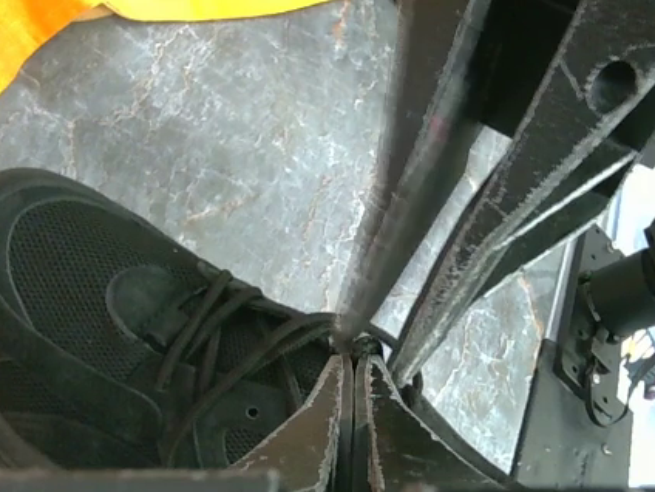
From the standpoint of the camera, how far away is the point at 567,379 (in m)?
0.451

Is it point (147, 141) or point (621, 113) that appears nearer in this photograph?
point (621, 113)

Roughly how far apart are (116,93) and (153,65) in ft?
0.113

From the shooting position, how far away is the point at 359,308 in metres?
0.142

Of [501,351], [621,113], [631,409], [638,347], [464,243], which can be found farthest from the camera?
[638,347]

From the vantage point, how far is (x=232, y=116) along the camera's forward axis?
0.376 meters

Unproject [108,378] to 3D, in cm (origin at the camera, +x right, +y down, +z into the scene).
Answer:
(-7.2, 4.4, 20.0)

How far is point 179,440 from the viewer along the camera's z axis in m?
0.199

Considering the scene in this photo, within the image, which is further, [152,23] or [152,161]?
[152,23]

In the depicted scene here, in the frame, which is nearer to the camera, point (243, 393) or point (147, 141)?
point (243, 393)

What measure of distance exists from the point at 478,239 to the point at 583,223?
0.053 metres

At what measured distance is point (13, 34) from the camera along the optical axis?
0.302 meters

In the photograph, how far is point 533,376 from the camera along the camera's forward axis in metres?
0.438

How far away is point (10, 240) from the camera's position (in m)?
0.207

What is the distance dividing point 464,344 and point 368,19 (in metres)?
0.283

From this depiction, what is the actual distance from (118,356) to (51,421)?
31mm

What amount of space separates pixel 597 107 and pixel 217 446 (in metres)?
0.155

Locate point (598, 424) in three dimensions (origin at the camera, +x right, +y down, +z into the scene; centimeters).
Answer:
(21.1, 13.9, 45.0)

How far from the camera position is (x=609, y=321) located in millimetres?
491

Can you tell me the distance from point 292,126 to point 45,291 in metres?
0.231

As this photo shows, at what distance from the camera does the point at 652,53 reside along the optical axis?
10.0cm

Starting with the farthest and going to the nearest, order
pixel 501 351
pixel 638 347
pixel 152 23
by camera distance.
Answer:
pixel 638 347 → pixel 501 351 → pixel 152 23

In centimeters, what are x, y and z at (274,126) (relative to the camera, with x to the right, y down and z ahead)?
(-3.3, -7.5, 39.4)
